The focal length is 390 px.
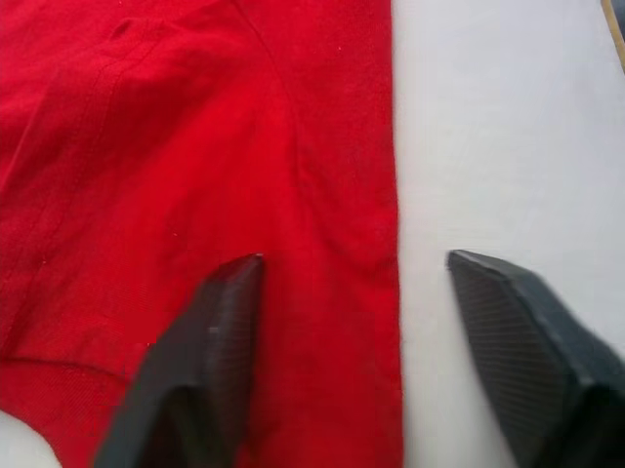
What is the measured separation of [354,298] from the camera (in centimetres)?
9.0

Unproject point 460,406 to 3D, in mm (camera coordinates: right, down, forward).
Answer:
(34, 39, 86)

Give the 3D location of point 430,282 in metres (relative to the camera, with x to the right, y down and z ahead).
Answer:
(0.032, 0.013, 0.104)

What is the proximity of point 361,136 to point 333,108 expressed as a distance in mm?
13

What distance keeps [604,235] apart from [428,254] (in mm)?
45

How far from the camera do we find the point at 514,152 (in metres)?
0.113

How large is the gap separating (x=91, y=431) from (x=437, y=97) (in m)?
0.135

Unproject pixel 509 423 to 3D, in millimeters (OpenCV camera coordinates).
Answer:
(37, 36, 71)

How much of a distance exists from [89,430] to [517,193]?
0.400 ft

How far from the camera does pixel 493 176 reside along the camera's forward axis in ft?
0.366

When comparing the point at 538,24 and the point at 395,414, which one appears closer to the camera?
the point at 395,414

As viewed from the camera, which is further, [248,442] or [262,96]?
[262,96]

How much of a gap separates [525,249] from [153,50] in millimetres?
124

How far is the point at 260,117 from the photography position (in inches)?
4.51

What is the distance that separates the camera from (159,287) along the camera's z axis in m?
0.093

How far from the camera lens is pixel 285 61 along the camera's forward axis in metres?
0.123

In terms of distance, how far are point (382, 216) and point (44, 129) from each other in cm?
9.7

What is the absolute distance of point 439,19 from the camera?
0.463ft

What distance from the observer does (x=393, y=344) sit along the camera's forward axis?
8.7 centimetres

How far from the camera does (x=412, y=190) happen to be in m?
0.114
